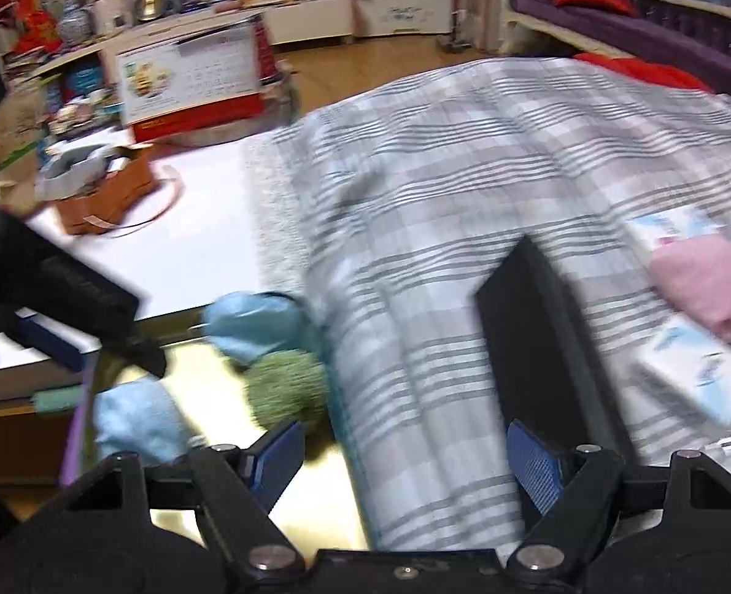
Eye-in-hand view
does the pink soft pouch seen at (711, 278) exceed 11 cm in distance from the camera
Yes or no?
yes
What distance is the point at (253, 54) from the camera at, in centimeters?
Looks like 66.8 cm.
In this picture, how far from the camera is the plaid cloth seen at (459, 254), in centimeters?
It's 33.1 cm away.
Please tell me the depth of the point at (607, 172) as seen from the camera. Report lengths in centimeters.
Around 37.6 cm.
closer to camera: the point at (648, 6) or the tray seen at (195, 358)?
The tray seen at (195, 358) is nearer.
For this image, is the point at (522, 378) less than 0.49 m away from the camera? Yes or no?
yes
